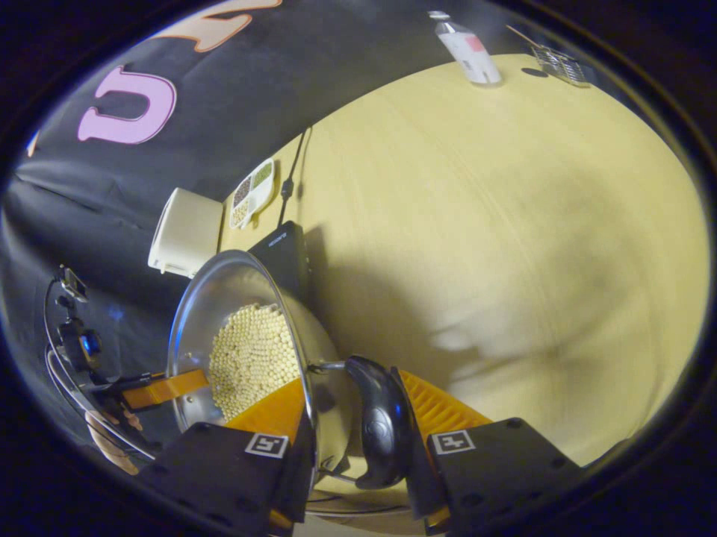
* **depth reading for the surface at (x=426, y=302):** 220 mm
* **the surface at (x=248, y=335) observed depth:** 222 mm
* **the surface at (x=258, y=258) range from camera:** 302 mm
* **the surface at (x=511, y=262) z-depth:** 182 mm
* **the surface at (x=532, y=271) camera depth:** 167 mm
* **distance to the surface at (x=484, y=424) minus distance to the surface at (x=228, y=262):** -143 mm
